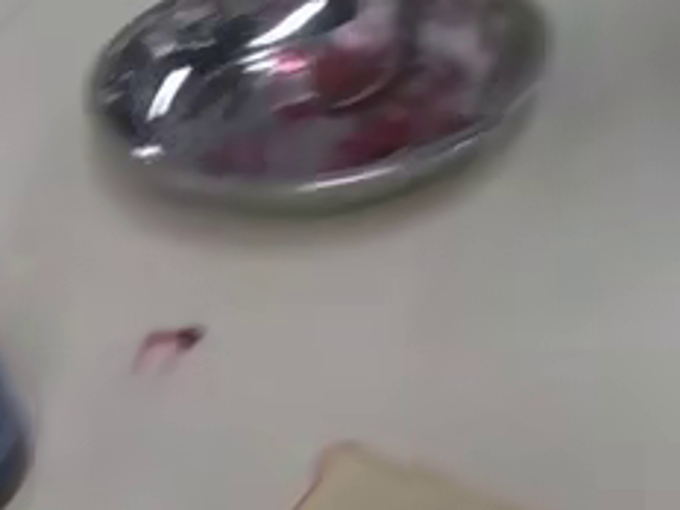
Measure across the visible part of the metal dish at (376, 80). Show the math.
Physical span ≈ 13.3 cm
Opposite edges: (92, 80), (534, 80)
Span in pixels = 534 - 92 = 442 px
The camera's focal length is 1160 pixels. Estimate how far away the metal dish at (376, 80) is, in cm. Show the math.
Distance = focal length · physical span / span in pixels = 1160 · 13.3 / 442 = 34.9 cm
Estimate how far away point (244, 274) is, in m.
0.313
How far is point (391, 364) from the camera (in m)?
0.278
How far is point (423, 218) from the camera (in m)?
0.318
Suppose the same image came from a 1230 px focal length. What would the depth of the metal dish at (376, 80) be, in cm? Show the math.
Distance = focal length · physical span / span in pixels = 1230 · 13.3 / 442 = 37.0 cm
